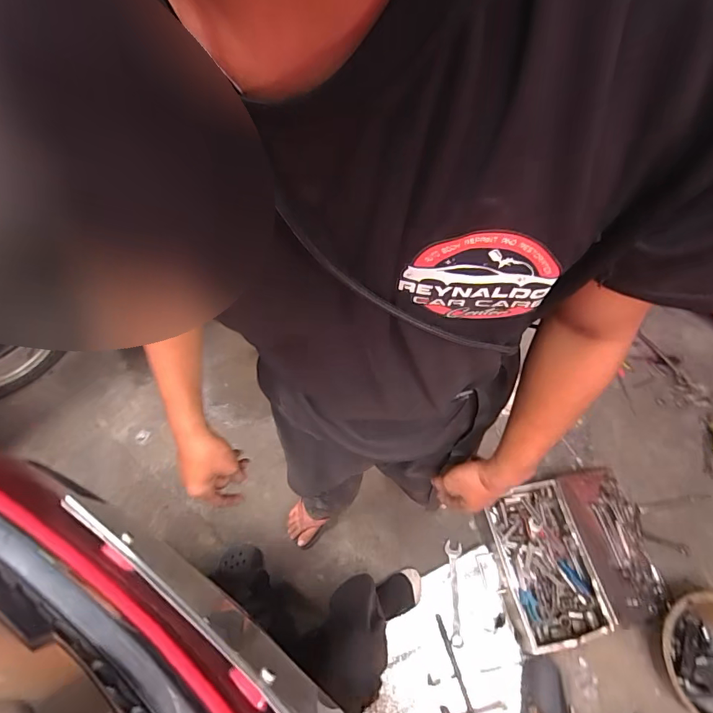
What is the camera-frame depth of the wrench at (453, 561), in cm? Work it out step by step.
Edges: (453, 543), (454, 647)
Actual size across the view ≈ 29.3 cm
Size in the image = √((454 - 453)² + (647 - 543)²) = 104 px
Focal length ≈ 440 px
Depth = focal length × actual size / size in the image = 440 × 29.3 / 104 = 124.0 cm
